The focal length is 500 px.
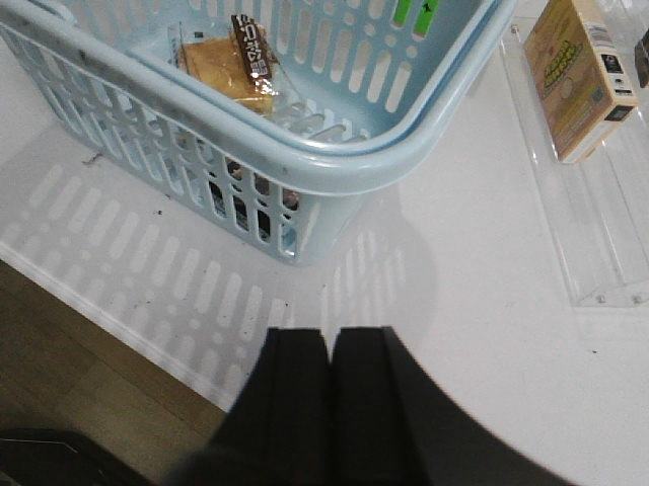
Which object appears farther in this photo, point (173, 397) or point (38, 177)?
point (173, 397)

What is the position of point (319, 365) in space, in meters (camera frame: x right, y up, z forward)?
(0.000, -0.027, 0.099)

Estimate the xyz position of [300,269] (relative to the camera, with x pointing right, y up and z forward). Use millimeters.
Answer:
(-16, -30, 391)

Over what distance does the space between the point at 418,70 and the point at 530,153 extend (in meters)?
0.16

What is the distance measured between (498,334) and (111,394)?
95.6cm

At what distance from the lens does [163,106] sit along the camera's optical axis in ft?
0.74

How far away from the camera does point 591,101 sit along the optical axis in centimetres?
42.4

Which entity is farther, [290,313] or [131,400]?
[131,400]

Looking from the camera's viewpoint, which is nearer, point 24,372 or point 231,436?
point 231,436

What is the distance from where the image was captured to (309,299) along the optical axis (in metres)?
0.38

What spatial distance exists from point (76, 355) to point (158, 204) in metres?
0.88

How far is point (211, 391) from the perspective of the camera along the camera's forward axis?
34.3 centimetres

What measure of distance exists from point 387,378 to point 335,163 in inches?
5.13

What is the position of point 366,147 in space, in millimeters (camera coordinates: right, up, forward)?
(20, 37, 220)

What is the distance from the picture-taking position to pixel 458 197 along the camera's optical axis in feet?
1.46

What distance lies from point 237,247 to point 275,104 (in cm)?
14.6

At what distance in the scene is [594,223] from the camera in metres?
0.45

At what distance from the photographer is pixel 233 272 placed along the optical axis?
1.258 ft

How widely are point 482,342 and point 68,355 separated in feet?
3.37

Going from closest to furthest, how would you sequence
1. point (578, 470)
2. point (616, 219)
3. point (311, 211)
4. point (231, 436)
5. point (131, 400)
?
1. point (231, 436)
2. point (311, 211)
3. point (578, 470)
4. point (616, 219)
5. point (131, 400)

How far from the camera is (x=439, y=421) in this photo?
0.256 ft

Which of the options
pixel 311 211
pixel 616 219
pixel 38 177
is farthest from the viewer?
pixel 616 219

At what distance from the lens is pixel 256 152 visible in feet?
0.71
